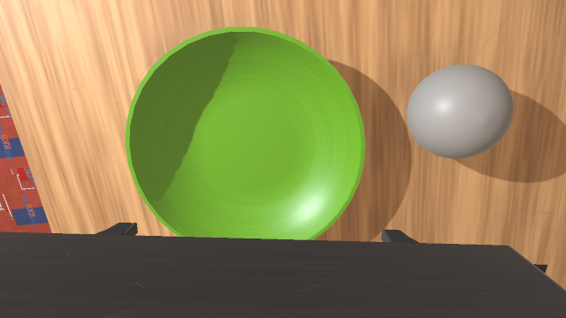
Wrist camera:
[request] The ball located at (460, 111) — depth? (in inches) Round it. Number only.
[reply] 8
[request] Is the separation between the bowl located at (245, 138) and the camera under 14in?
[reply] Yep
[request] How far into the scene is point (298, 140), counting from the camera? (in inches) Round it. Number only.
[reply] 10
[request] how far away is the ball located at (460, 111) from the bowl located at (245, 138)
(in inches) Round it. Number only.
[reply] 6
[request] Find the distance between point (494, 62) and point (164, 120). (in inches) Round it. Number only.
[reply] 10
